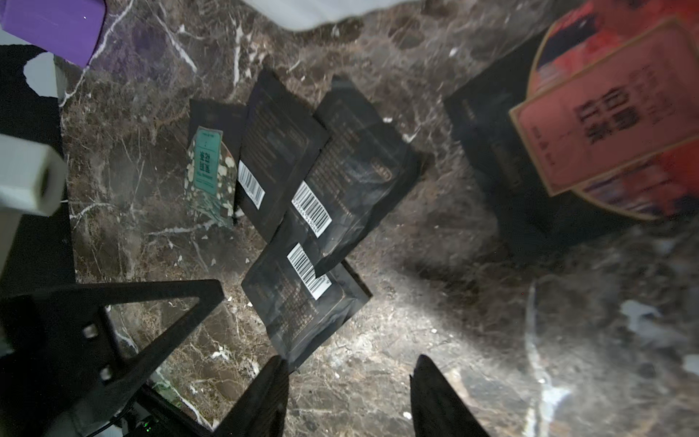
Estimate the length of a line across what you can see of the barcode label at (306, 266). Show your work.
Real span ≈ 3.5 cm
Edges: (293, 248), (323, 291)
Apparent span = √((323 - 293)² + (291 - 248)²) = 52 px
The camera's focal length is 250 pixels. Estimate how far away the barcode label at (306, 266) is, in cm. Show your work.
Distance from the camera = focal length × real span / apparent span = 250 × 3.5 / 52 = 16.8 cm
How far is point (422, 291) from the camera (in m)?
0.133
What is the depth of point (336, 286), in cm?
15.9
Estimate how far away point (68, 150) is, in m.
0.377
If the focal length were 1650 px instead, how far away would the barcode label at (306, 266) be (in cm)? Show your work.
Distance from the camera = focal length × real span / apparent span = 1650 × 3.5 / 52 = 111.1 cm
